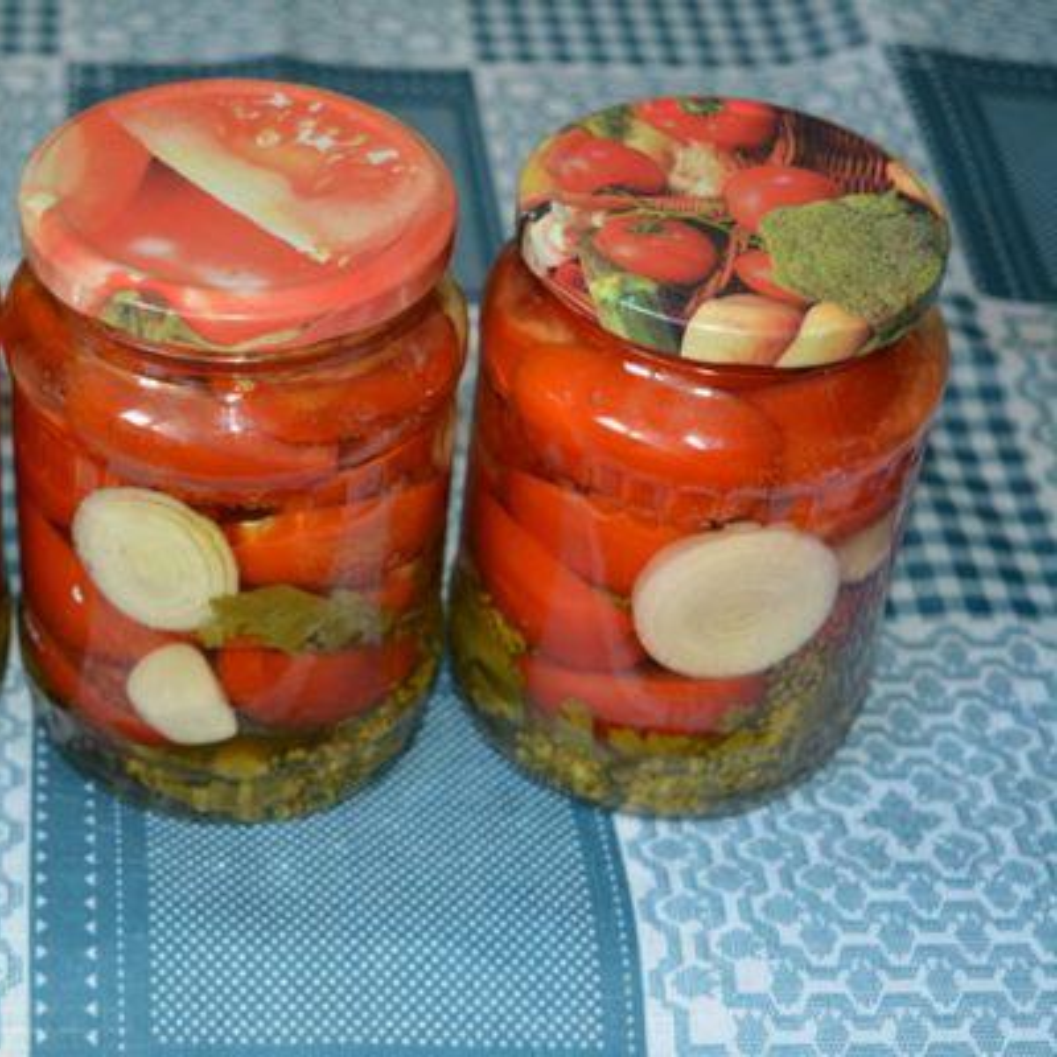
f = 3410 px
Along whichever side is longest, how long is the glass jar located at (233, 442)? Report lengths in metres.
It's about 0.146 metres long.
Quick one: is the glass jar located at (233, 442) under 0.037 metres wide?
No.
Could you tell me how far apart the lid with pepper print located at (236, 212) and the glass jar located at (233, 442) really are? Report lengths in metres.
That's roughly 0.046 metres.
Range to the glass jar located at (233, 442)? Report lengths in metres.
Close to 0.661 metres.
